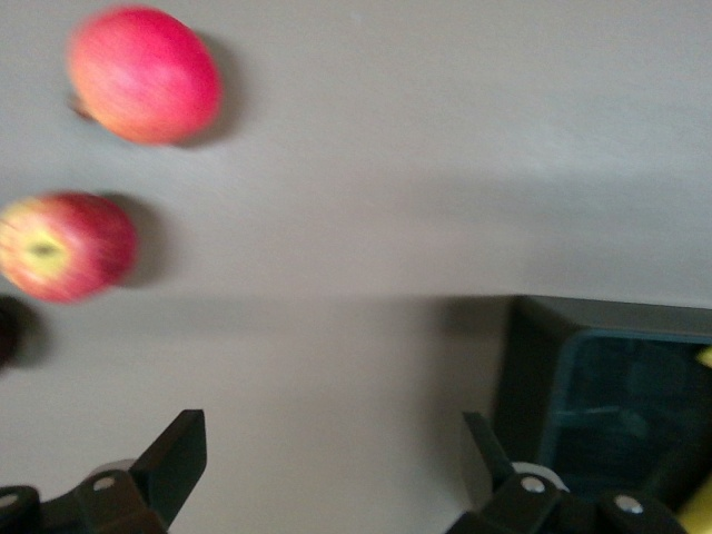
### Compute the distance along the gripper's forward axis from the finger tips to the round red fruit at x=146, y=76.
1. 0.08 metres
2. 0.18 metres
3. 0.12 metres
1

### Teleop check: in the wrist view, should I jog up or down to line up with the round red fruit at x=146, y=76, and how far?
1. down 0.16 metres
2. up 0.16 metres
2

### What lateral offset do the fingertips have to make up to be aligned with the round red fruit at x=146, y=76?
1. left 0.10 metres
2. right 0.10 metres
1

